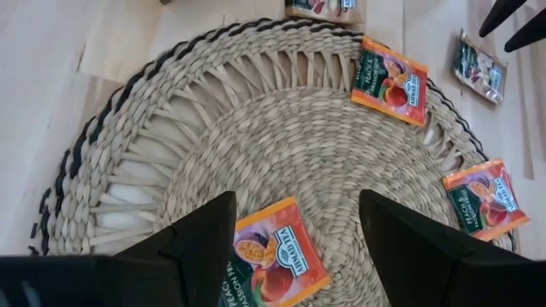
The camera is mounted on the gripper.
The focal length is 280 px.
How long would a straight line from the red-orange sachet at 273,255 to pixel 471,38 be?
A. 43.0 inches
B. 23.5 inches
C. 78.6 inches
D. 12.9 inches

D.

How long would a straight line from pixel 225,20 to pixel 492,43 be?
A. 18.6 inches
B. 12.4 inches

B.

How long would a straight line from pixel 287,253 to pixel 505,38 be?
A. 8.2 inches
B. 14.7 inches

B.

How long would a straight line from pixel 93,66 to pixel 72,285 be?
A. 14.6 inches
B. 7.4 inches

B.

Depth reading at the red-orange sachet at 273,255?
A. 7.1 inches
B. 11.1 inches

A.

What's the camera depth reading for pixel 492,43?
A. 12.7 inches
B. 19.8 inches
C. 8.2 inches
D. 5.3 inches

A.

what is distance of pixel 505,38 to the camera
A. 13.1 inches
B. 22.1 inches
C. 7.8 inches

A.

